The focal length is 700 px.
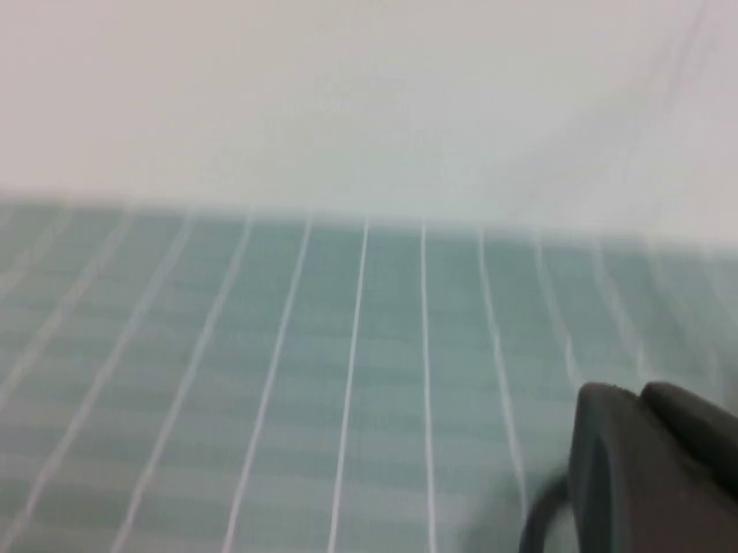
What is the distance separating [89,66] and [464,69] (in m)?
0.293

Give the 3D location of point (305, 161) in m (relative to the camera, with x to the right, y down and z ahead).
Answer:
(-0.049, -0.107, 0.599)

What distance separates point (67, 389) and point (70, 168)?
0.878 ft

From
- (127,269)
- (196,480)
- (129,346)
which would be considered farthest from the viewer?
(127,269)

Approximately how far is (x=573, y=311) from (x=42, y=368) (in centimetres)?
35.6

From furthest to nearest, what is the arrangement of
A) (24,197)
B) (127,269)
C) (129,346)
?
(24,197)
(127,269)
(129,346)

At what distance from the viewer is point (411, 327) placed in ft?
1.570

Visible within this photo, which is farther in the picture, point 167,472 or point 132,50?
point 132,50

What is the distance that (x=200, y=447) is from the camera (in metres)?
0.376

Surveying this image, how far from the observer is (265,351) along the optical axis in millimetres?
447

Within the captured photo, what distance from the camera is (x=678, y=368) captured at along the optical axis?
0.458 metres

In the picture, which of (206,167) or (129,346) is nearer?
(129,346)

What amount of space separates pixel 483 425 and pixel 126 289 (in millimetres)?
267

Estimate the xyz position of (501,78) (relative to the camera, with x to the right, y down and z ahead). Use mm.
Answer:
(109, -162, 548)

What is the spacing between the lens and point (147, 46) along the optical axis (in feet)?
1.779

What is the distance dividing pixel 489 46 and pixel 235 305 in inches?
10.69

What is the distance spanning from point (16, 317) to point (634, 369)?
404 mm

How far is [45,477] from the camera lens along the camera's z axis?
353 millimetres

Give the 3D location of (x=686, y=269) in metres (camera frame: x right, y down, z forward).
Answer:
(0.262, -0.014, 0.568)

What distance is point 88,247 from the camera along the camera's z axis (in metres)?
0.542

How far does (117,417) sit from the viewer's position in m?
0.391

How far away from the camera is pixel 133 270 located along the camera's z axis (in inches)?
20.40

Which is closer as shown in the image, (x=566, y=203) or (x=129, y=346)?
(x=129, y=346)
